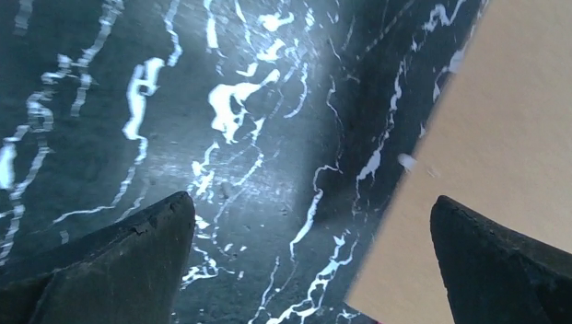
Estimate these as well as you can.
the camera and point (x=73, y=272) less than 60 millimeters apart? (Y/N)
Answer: N.
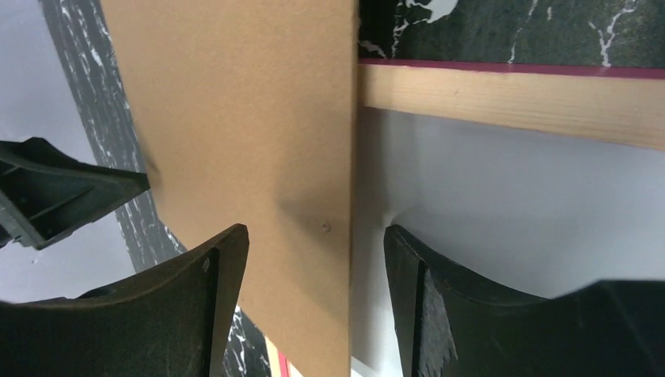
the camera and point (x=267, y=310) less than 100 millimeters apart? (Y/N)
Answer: N.
